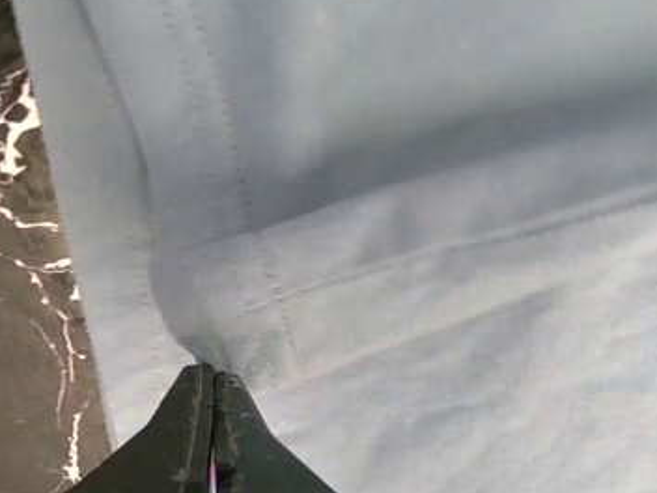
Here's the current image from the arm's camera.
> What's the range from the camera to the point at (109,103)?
About 16.6 centimetres
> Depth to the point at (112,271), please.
About 18.1 centimetres
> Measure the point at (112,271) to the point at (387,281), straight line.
About 7.1 centimetres
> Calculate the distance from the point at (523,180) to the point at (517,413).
About 7.3 centimetres
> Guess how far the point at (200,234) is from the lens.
About 18.1 centimetres
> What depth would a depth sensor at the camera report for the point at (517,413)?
About 22.0 centimetres
